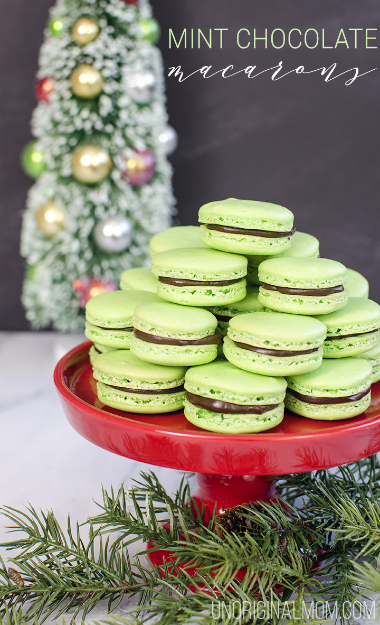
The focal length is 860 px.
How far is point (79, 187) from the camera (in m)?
0.588
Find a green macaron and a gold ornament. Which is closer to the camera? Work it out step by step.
Green macaron: pixel (275, 342), depth ≈ 34.9 cm
Gold ornament: pixel (91, 163), depth ≈ 57.0 cm
Comparison: 34.9 < 57.0
Closer to the camera: green macaron
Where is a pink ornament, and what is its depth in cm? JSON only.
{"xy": [91, 288], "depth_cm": 59.1}
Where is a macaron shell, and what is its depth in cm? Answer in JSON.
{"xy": [233, 384], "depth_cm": 34.4}
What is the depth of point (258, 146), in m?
0.652
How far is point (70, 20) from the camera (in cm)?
56.7
